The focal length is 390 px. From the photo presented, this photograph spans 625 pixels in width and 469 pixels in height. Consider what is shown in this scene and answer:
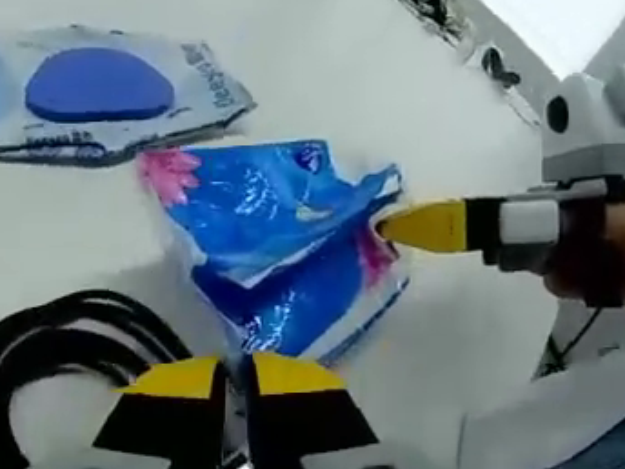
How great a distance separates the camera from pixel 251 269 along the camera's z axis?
123mm

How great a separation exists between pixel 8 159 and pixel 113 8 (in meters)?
0.222

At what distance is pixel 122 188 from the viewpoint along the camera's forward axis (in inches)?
8.07

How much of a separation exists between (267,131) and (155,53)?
0.115 metres

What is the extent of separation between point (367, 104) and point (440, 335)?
28.1 cm

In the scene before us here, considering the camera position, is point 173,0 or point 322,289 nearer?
point 322,289

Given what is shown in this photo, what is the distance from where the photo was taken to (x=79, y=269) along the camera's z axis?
167mm

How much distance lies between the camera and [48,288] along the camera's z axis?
0.152m

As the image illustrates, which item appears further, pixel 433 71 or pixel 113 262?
pixel 433 71

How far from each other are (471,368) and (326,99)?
30.0 cm

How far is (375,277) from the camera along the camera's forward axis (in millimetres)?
190

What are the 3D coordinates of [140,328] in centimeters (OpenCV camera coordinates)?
(-7.8, 4.6, 16.4)

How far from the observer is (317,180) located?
0.190 m

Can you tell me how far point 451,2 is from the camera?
124.9 centimetres

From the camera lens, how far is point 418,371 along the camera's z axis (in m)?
0.258

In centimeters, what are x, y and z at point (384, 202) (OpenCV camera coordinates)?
(3.9, -1.6, 20.2)

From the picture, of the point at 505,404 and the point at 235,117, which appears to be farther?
the point at 505,404

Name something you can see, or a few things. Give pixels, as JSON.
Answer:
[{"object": "coiled black cable", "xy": [60, 362]}]
